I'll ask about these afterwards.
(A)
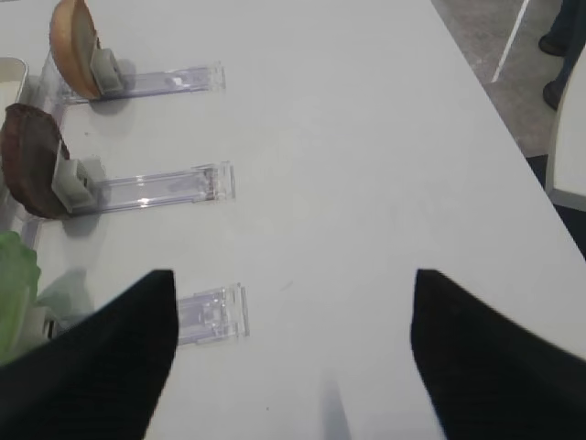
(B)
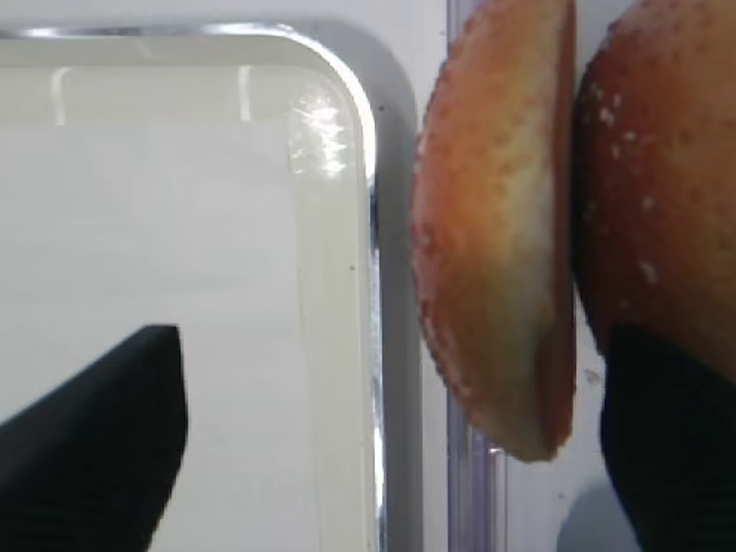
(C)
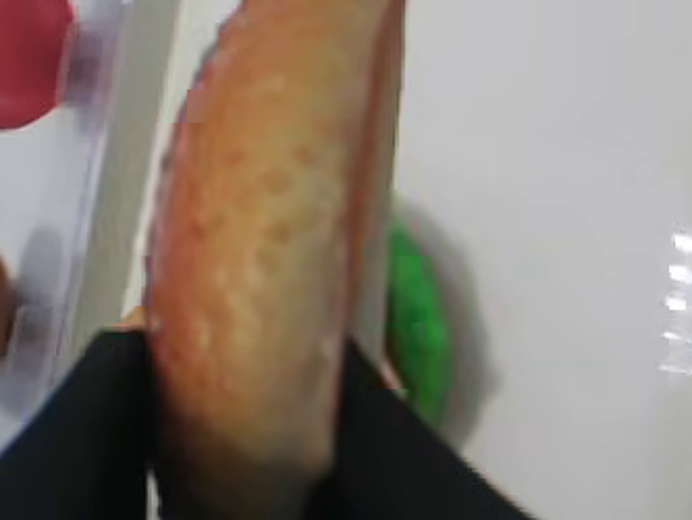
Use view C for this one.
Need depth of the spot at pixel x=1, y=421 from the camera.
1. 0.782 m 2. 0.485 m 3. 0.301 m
2
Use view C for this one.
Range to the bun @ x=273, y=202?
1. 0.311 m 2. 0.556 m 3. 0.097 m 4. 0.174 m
3
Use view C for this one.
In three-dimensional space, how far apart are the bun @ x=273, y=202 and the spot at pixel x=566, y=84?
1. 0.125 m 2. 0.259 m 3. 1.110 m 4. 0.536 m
2
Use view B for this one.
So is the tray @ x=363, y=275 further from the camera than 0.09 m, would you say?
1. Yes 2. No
1
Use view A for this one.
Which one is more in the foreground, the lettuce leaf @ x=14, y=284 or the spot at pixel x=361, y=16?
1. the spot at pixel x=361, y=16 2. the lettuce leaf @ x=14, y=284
2
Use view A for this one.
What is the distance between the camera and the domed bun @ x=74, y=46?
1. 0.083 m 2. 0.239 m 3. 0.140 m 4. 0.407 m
4
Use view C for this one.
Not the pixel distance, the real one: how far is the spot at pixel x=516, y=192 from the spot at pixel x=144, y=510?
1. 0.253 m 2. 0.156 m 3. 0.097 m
1
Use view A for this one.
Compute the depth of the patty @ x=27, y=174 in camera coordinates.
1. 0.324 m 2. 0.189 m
1
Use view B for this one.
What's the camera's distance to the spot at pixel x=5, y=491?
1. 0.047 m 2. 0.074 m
2
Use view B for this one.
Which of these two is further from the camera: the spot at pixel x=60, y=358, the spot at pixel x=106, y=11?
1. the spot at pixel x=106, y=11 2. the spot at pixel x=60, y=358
2
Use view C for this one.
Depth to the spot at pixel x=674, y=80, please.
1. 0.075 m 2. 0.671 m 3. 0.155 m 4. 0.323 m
4
